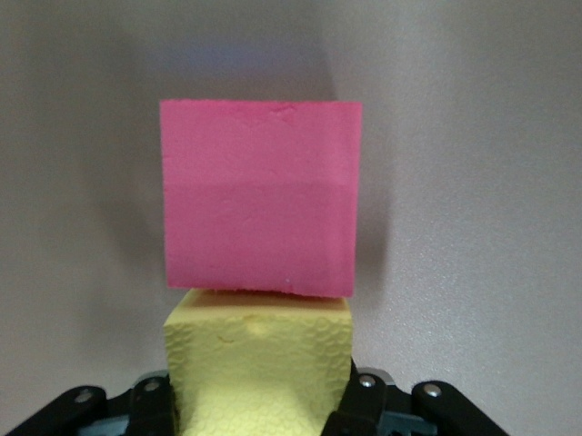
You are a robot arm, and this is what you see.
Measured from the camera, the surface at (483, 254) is 6.3 in away.
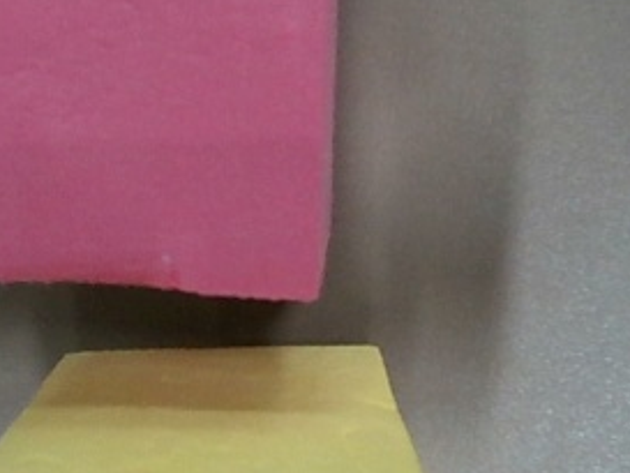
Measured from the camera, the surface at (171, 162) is 4.5 in away.
